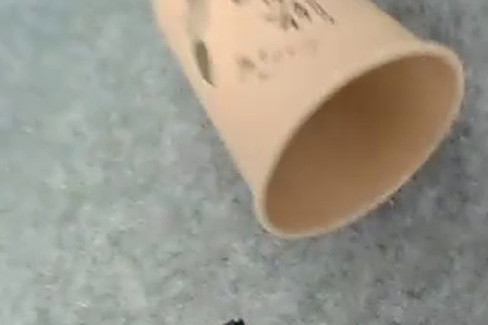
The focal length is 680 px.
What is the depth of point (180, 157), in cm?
27.6
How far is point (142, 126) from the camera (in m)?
0.28
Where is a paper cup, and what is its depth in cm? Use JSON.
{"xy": [310, 67], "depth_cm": 18.0}
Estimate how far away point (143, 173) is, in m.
0.28
